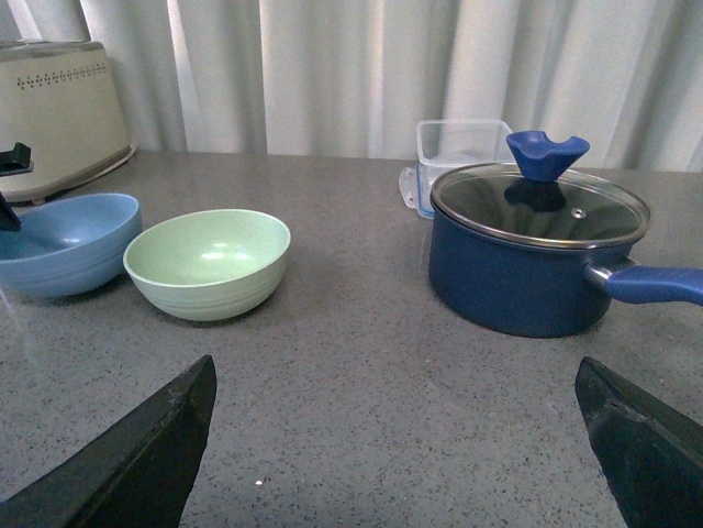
Query: How much more forward travel do the fingers need to be level with the dark navy pot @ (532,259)? Roughly is fine.
Result: Roughly 195 millimetres
Query: What is the distance between the camera and the green bowl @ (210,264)? Roughly is fine.
Result: Roughly 423 millimetres
Query: Where does the dark navy pot sit laterally compared with the fingertips? Roughly is fine.
Result: Right by 118 millimetres
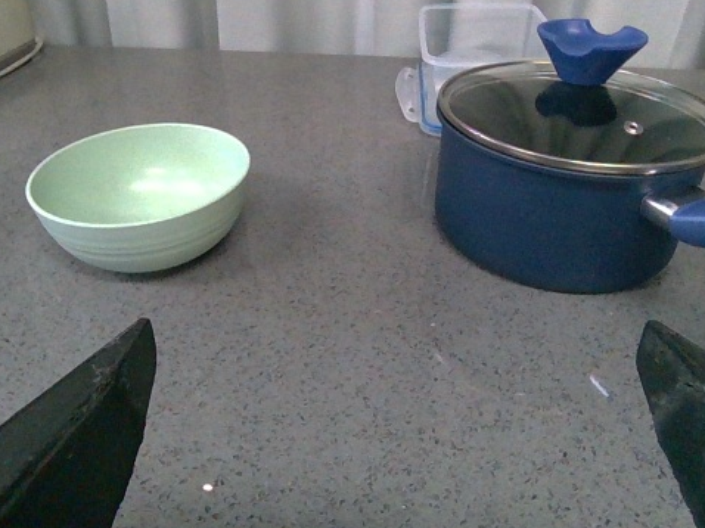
Query: How much more forward travel do the fingers need to be level with the dark navy pot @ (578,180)? Roughly is fine.
Result: Roughly 196 millimetres
Query: Where does the dark navy pot sit laterally compared with the fingertips? Roughly is fine.
Result: Right by 118 millimetres
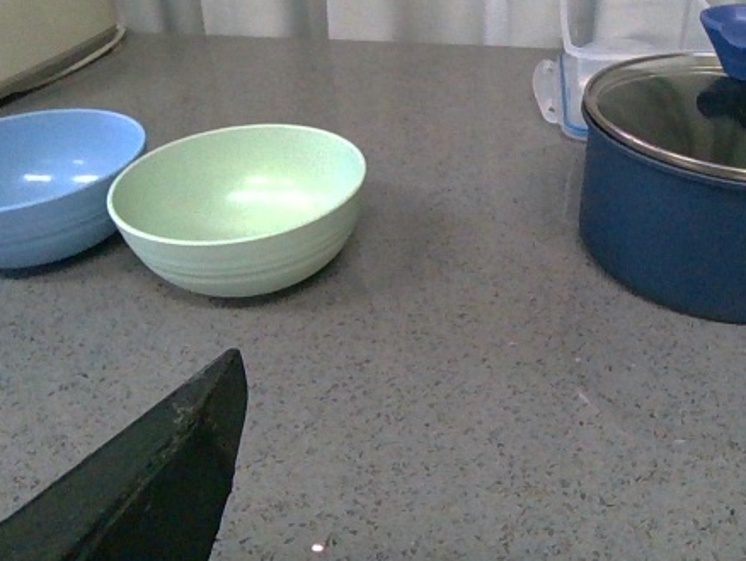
Query: How much more forward travel do the fingers need to be level with the dark navy pot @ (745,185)? Roughly is fine.
Result: Roughly 192 millimetres
Query: Where does the dark navy pot sit laterally compared with the fingertips? Roughly is fine.
Result: Right by 119 millimetres
